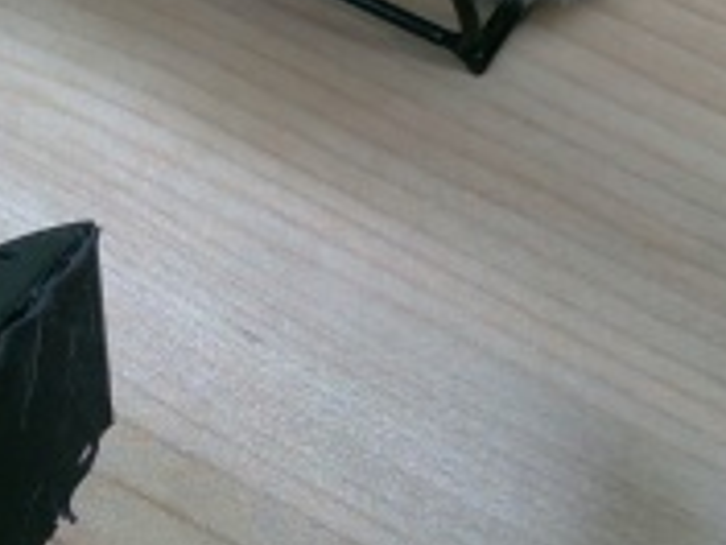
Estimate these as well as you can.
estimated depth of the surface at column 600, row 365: 14cm
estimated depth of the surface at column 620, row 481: 13cm
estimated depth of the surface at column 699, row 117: 15cm
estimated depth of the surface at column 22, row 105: 15cm
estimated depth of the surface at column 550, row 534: 13cm
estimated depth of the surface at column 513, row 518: 13cm
